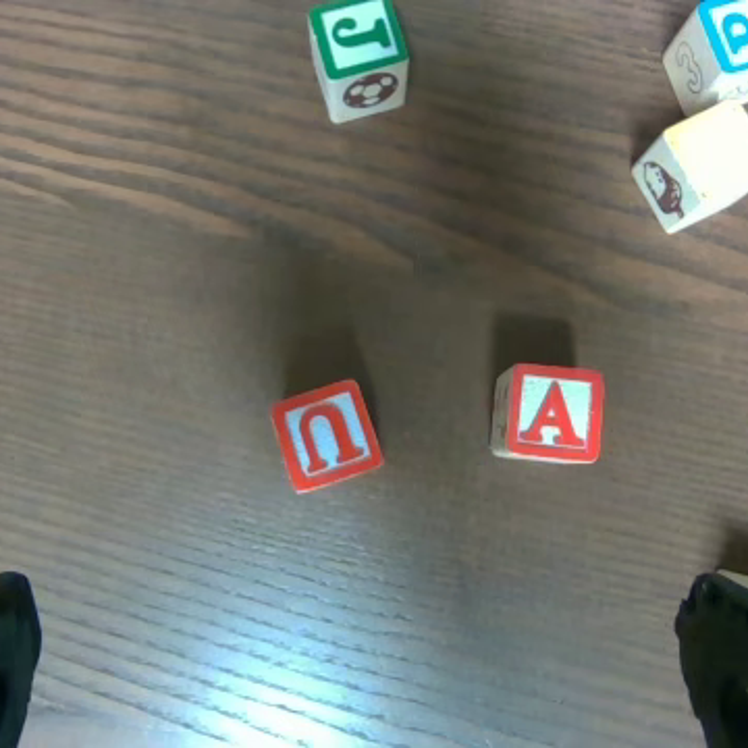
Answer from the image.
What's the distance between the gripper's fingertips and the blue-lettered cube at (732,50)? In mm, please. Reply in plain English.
Looks like 242 mm.
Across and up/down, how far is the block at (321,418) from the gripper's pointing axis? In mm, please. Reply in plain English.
You'd move 9 mm left and 36 mm down.
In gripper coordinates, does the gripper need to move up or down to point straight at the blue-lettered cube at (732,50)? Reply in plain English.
It's up in the gripper's frame.
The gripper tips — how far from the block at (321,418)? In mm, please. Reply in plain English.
Distance is 124 mm.
